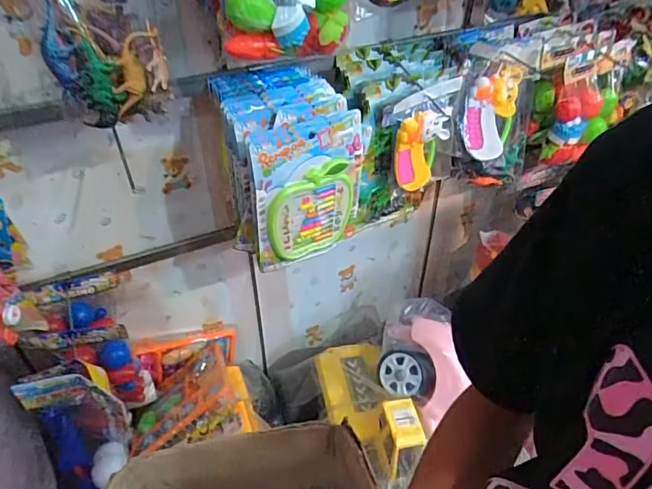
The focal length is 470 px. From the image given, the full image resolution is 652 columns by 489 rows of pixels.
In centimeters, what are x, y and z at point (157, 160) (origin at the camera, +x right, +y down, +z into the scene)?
(-36.4, -18.1, 100.6)

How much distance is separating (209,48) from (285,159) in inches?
12.61

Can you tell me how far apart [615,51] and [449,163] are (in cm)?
42.2

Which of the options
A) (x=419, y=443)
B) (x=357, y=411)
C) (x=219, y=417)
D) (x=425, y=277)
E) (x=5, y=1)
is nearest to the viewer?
(x=5, y=1)

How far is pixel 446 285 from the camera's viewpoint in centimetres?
178.8

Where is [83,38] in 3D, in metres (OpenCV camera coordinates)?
(-0.312, -0.264, 0.595)

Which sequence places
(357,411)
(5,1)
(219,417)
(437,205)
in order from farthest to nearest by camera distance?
(437,205) > (357,411) > (219,417) > (5,1)

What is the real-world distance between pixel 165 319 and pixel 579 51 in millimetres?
1213

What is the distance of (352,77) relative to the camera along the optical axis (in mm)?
934

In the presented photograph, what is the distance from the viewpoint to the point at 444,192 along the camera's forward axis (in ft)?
4.868

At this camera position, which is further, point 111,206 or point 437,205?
point 437,205

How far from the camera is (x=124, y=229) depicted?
1064 millimetres

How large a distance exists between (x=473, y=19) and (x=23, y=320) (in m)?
1.116

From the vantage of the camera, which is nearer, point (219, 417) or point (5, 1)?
point (5, 1)

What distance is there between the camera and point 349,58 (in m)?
0.941

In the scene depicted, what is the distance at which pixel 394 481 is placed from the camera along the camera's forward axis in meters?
1.155

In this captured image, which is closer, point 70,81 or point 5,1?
point 70,81

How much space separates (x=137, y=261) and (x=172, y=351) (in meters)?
0.322

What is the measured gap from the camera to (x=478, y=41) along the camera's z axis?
3.326ft

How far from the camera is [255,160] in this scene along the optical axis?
749 millimetres

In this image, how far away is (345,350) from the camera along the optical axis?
137.6cm

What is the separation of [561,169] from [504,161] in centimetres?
41.0

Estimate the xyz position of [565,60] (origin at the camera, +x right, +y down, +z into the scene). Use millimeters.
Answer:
(519, -398, 1028)
